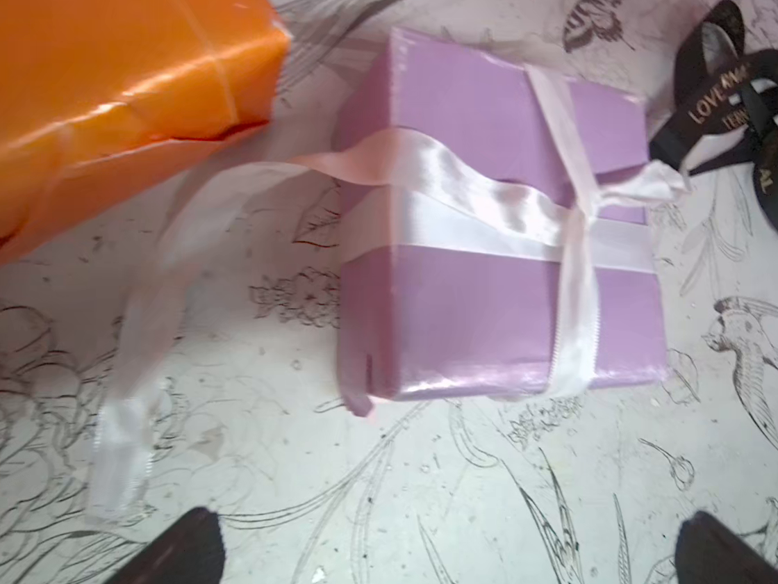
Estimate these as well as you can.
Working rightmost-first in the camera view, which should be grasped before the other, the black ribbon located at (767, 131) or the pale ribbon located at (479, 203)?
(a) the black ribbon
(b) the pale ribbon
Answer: a
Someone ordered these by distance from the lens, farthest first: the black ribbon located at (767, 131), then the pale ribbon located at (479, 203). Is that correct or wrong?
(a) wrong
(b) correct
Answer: b
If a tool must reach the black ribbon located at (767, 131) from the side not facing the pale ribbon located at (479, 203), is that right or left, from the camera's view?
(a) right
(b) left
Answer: a
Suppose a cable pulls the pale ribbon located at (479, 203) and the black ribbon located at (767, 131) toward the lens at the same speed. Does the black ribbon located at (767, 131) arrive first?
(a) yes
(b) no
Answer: b
